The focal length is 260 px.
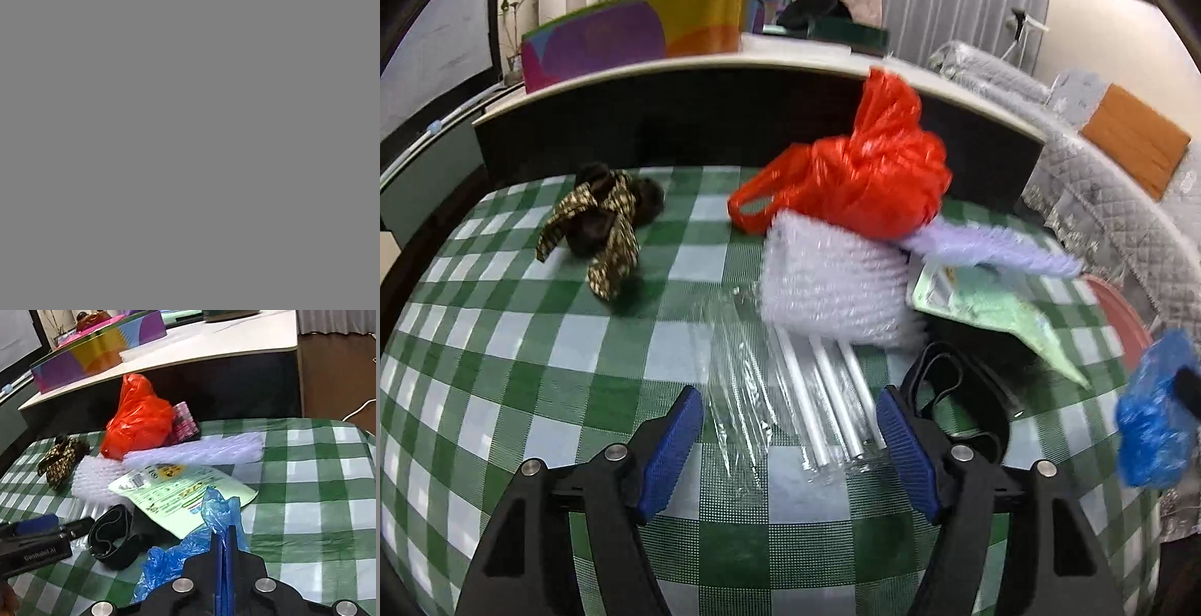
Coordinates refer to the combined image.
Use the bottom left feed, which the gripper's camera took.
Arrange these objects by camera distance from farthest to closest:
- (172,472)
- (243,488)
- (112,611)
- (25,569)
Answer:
(172,472) → (243,488) → (25,569) → (112,611)

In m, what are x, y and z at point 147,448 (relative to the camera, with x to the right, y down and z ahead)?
(-0.045, -0.016, 0.285)

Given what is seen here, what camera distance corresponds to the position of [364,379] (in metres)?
0.97

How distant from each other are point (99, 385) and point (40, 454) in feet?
0.81

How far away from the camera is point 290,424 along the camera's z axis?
12.05 inches

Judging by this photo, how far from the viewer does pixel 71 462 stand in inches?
15.44

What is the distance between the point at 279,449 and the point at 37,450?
0.52 meters

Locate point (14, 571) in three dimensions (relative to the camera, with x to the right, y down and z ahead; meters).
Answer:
(-0.130, 0.076, 0.147)

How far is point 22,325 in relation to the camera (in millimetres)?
1278

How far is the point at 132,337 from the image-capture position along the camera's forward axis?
0.45 metres

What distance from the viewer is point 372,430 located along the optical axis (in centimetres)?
69.2

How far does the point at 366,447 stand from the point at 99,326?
52.0cm

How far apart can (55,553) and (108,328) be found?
14.71 inches

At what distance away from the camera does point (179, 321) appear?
2.136 feet

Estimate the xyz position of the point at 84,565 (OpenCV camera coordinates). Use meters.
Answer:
(-0.108, 0.101, 0.234)

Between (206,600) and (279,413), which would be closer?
(206,600)

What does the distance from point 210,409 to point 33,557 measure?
27.8 cm

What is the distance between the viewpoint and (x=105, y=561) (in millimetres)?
211

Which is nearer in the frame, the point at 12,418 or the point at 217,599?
the point at 217,599

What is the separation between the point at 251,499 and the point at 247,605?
167 mm

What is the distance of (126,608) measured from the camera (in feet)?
0.24

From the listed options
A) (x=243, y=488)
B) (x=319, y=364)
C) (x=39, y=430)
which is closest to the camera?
(x=243, y=488)

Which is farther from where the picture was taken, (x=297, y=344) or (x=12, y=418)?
(x=12, y=418)
